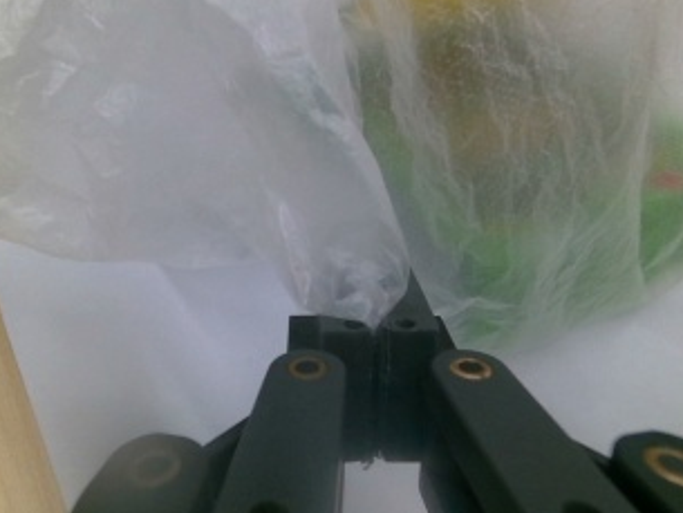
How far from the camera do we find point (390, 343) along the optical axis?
0.08 metres

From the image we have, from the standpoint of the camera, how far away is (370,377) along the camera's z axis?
84 mm

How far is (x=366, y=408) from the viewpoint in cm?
8.4

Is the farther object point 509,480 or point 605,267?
point 605,267

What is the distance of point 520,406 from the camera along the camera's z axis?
0.216ft

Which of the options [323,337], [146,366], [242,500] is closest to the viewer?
[242,500]

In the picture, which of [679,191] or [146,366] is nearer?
[146,366]

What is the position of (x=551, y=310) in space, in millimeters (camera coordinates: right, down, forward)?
(73, 19, 174)

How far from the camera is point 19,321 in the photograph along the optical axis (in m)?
0.15

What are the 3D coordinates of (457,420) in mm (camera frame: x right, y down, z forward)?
(15, 21, 64)

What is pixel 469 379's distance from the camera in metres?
0.07

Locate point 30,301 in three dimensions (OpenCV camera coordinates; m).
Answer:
(-0.106, 0.015, 0.159)

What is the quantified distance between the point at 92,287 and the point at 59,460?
5.6cm

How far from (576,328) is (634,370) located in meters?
0.02

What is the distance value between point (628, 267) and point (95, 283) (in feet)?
0.62

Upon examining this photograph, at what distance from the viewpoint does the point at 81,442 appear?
13.3cm

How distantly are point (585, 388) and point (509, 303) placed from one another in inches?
1.45

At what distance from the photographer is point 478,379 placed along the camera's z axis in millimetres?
71

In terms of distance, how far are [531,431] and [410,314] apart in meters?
0.03

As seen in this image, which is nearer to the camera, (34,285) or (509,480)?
(509,480)

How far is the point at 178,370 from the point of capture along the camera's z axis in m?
0.15

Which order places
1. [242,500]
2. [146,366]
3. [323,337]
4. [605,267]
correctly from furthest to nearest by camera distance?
[605,267] > [146,366] > [323,337] > [242,500]
